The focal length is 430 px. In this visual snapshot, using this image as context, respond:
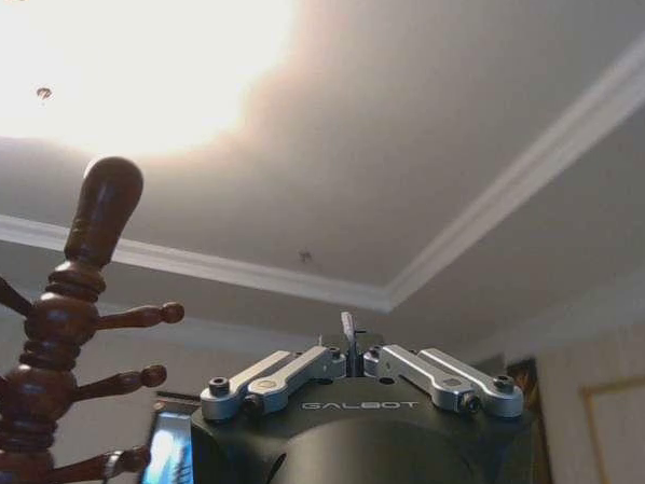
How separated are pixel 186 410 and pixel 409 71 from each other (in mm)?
2886

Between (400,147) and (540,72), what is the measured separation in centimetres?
55.7

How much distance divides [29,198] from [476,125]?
220.1cm

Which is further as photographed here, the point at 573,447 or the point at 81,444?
the point at 81,444

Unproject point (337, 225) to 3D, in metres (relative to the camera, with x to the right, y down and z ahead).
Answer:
(0.077, -0.086, 2.262)

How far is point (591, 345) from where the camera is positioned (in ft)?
7.999

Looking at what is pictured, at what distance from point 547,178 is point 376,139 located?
0.681m

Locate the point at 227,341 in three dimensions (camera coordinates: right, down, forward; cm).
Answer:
(-77.6, 80.7, 344.9)

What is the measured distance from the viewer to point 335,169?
73.81 inches

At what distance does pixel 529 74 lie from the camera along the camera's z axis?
4.624 ft

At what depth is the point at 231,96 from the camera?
153.2cm

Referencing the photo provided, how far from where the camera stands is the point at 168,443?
308.1 cm

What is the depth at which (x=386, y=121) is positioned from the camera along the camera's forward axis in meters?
1.621

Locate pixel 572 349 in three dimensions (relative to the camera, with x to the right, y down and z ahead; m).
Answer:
(1.522, 0.659, 2.564)

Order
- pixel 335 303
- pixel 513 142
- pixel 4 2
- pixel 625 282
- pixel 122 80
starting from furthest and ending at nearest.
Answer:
pixel 335 303 → pixel 625 282 → pixel 513 142 → pixel 122 80 → pixel 4 2

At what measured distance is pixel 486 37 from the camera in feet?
4.290

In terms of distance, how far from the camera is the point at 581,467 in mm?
2340

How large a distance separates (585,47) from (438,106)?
474 mm

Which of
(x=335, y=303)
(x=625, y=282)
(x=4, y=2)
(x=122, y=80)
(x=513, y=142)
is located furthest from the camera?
(x=335, y=303)

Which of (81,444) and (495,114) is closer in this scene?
(495,114)

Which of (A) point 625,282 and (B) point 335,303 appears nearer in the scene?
(A) point 625,282

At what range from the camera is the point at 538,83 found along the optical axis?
1436mm

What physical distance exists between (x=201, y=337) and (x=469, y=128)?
263.4cm
